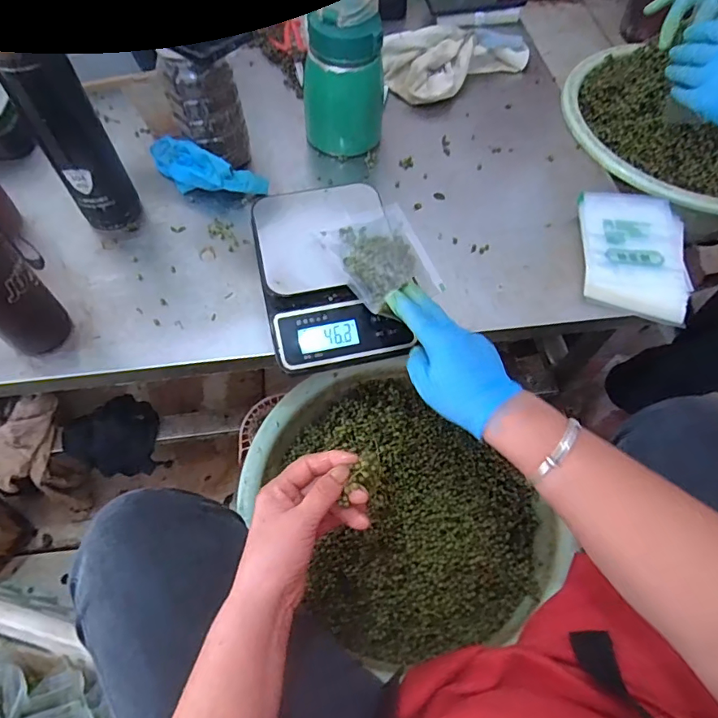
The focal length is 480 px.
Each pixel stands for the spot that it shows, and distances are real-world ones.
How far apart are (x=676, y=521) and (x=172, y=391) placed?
0.87 m

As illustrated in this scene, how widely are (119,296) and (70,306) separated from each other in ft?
0.18

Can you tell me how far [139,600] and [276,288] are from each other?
297mm

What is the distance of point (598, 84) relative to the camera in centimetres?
74.4

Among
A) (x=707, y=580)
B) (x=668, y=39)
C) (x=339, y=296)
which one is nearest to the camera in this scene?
(x=707, y=580)

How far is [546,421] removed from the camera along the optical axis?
36.5cm

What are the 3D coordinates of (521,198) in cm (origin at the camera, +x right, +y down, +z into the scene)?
(21.3, -21.0, 62.7)

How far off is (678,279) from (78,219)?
0.72 m

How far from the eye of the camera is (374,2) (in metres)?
0.56

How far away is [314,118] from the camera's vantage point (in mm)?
649

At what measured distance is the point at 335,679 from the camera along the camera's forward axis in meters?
0.44

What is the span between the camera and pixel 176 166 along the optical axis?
2.014 ft

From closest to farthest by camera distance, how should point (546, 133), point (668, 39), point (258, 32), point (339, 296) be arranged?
1. point (339, 296)
2. point (668, 39)
3. point (546, 133)
4. point (258, 32)

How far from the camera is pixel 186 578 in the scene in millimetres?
373

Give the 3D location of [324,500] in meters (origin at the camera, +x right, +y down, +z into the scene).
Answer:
(-0.026, 0.108, 0.366)

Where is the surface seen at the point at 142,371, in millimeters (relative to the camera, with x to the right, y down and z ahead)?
(-227, 13, 504)

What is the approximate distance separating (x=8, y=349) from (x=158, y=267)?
17.7 cm

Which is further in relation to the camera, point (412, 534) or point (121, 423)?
point (121, 423)

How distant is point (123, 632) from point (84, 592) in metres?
0.05

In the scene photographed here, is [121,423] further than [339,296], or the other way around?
[121,423]

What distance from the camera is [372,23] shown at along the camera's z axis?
0.55m

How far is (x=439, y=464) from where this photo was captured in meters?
0.59

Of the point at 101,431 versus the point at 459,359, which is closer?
the point at 459,359
